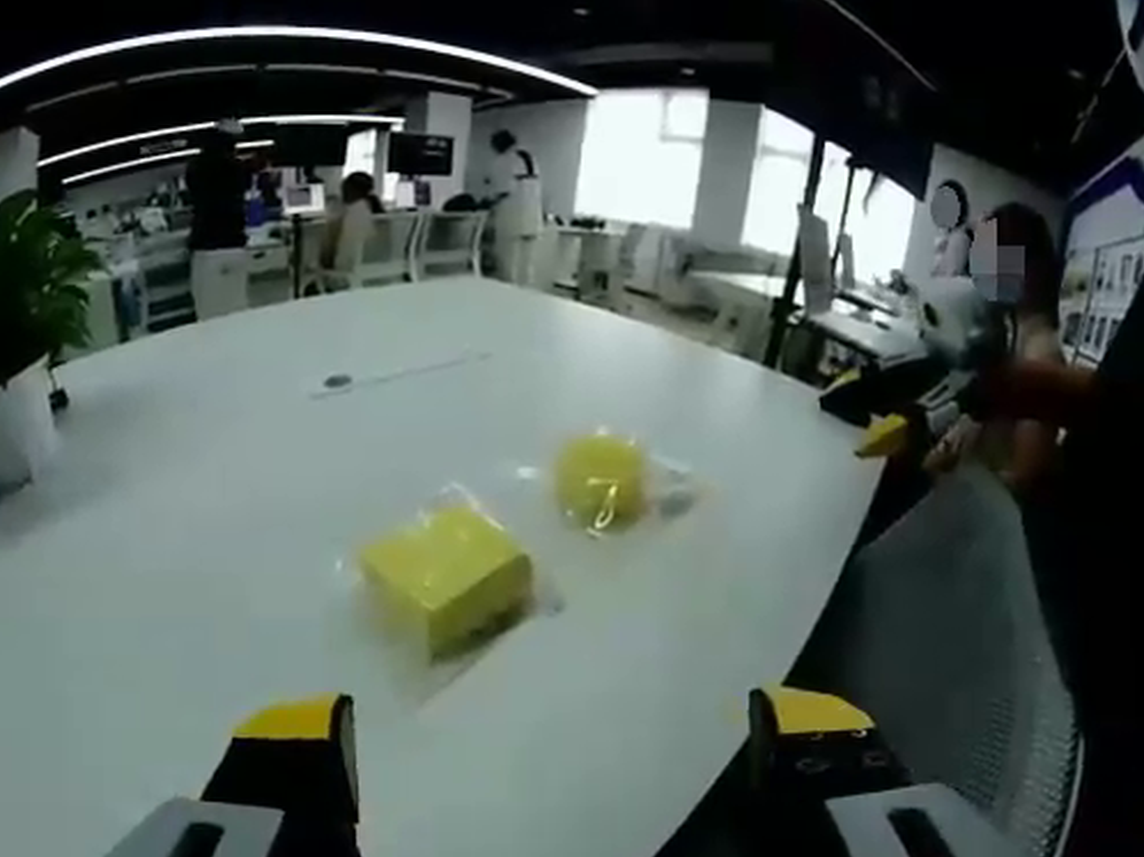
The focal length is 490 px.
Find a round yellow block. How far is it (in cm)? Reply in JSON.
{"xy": [600, 479], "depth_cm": 39.2}
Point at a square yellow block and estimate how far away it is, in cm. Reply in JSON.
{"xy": [444, 573], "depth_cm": 27.5}
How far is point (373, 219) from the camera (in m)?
2.270
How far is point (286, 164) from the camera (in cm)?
242.4
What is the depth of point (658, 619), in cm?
31.6
